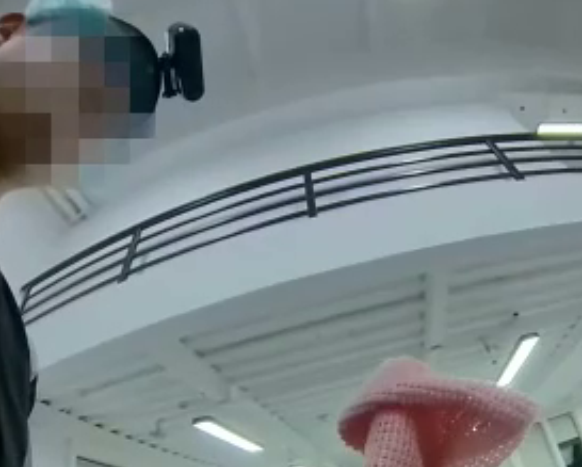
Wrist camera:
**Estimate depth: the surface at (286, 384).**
I'd say 3125 mm.

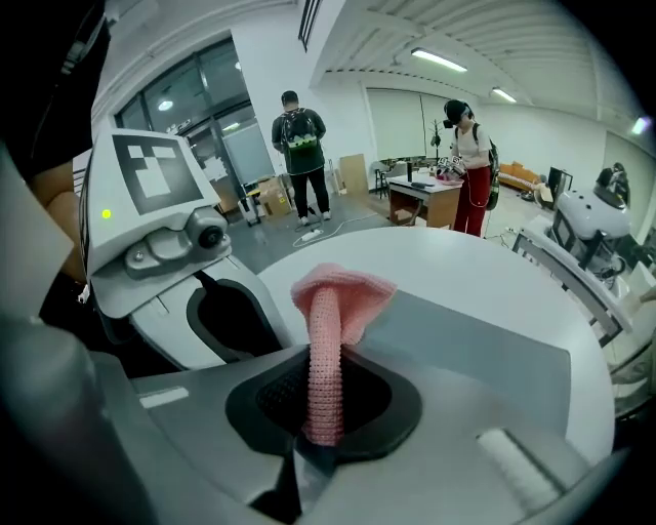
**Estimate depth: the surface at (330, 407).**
I'd say 67 mm.

